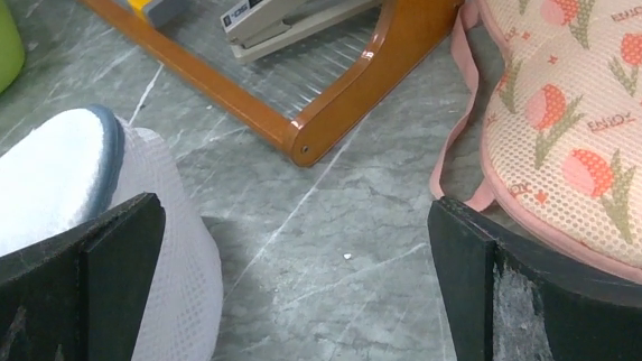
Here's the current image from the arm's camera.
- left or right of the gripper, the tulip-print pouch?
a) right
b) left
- a)
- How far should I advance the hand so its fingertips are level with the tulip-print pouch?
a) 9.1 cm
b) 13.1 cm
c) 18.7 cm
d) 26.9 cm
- a)
